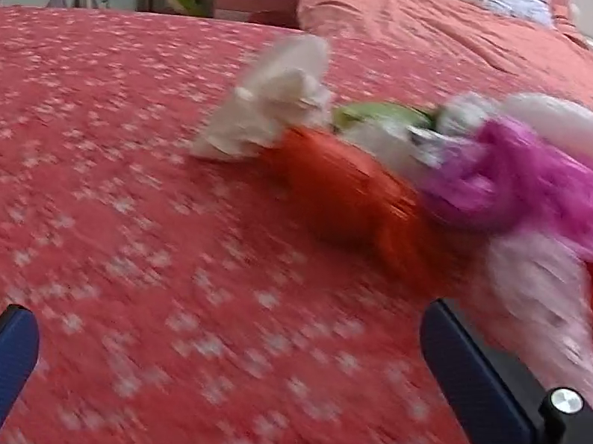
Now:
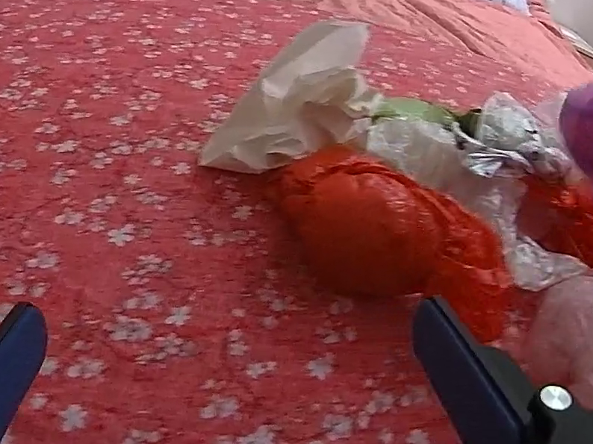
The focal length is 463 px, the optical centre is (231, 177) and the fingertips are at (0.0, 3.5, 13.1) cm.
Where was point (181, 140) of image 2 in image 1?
[177, 139]
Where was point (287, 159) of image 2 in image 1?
[257, 147]
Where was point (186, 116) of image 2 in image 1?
[184, 121]
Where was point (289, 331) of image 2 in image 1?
[249, 273]
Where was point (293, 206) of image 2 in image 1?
[263, 183]
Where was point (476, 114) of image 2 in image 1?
[441, 111]
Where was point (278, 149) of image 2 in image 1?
[248, 138]
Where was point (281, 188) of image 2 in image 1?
[254, 171]
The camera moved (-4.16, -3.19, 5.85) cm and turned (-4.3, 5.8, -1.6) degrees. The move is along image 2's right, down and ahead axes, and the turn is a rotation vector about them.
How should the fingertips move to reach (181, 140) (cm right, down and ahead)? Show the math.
Same point in image 1: (177, 139)
Lens distortion: small
Corrected for the turn = (177, 139) rotated by (4.3, -5.8, 1.6) degrees = (130, 101)
Disparity in x = 130 - 181 = -51 px
Pixels from centre = 130 - 231 = -101 px
Depth = (focal length * move right - pixels from centre * move ahead) / disparity = (463 * (-4.16) - (-101) * 5.85) / (-51) = (-1926.08 - (-590.85)) / (-51) = -1335.23 / (-51) = 26.2 cm
Right of the camera = (x - centre x) * depth / focal length = (181 - 231) * 26.2 / 463 = -2.8 cm
Down from the camera = (y - centre y) * depth / focal length = (140 - 177) * 26.2 / 463 = -2.1 cm
Offset = (right, down, depth) - fingertips = (-2.8, -2.1, 26.2) - (0.0, 3.5, 13.1) = (-2.8, -5.6, 13.1) cm
If I closed now, would that point be between the fingertips? no
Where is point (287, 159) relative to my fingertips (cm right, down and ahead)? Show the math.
Same point in image 1: (257, 147)
Lens distortion: small
Corrected for the turn = (257, 147) rotated by (4.3, -5.8, 1.6) degrees = (211, 112)
Disparity in x = 211 - 287 = -76 px
Pixels from centre = 211 - 231 = -20 px
Depth = (focal length * move right - pixels from centre * move ahead) / disparity = (463 * (-4.16) - (-20) * 5.85) / (-76) = (-1926.08 - (-117)) / (-76) = -1809.08 / (-76) = 23.8 cm
Right of the camera = (x - centre x) * depth / focal length = (287 - 231) * 23.8 / 463 = 2.9 cm
Down from the camera = (y - centre y) * depth / focal length = (159 - 177) * 23.8 / 463 = -0.9 cm
Offset = (right, down, depth) - fingertips = (2.9, -0.9, 23.8) - (0.0, 3.5, 13.1) = (2.9, -4.4, 10.7) cm
If I closed now, would that point be between the fingertips? no
